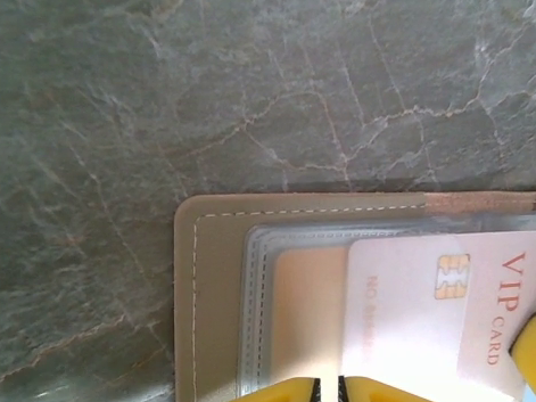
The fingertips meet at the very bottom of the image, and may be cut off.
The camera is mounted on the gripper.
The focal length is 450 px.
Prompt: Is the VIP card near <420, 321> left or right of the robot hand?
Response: right

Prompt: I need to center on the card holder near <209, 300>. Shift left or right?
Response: left

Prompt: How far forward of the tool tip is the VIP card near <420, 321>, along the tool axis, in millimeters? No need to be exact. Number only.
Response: 26

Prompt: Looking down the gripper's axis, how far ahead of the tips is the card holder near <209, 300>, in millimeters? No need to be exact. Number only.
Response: 9

